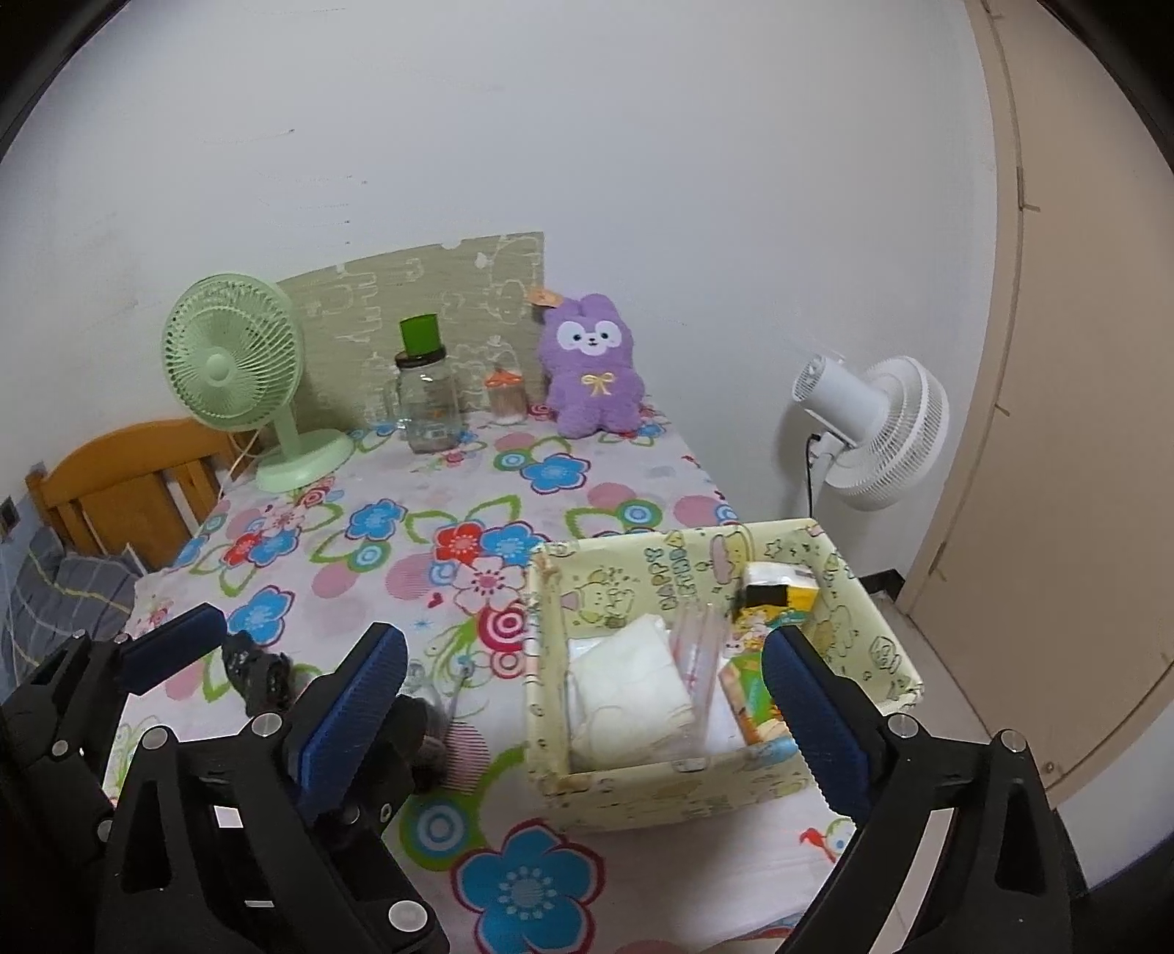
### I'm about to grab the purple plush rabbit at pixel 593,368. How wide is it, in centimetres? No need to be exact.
13 cm

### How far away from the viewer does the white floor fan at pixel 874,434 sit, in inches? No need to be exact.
25 in

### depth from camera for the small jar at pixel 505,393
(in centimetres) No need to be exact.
64 cm

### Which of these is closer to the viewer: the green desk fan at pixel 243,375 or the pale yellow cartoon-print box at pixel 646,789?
the pale yellow cartoon-print box

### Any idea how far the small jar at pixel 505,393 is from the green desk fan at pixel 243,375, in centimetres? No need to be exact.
37 cm

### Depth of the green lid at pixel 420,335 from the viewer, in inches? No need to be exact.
21 in

